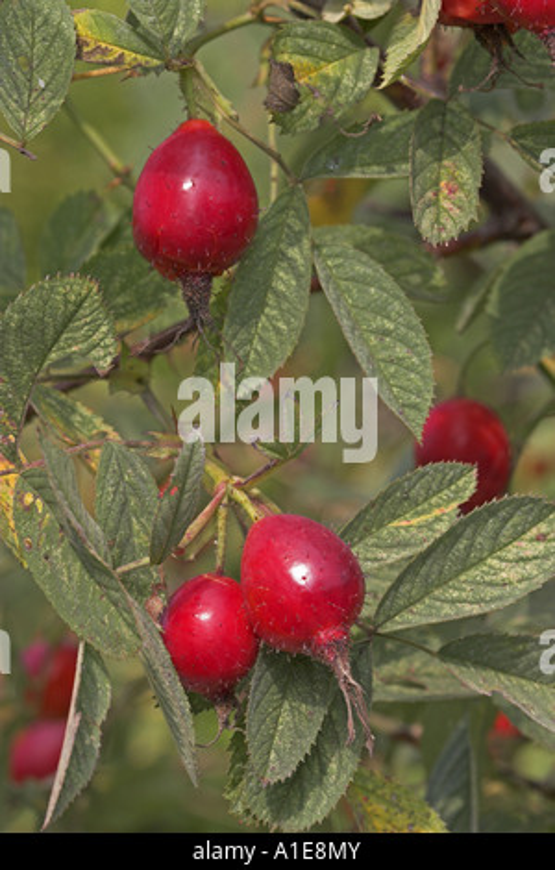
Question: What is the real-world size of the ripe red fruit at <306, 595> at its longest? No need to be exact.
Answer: Probably 3 cm.

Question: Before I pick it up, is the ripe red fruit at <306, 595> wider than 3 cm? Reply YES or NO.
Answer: NO

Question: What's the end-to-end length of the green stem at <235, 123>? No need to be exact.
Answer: I'd say 2 cm.

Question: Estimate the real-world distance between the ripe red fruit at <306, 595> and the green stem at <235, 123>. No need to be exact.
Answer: Estimated: 7 cm.

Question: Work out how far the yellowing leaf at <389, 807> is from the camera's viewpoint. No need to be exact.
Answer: I'd estimate 30 cm.

